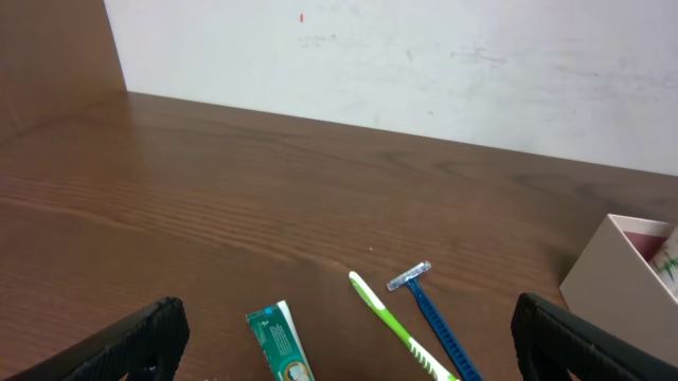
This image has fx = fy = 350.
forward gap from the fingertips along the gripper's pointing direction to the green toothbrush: 3.7 inches
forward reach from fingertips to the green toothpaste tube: 4.8 inches
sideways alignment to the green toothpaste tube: Left 2.1 inches
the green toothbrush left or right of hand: Right
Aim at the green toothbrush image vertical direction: Down
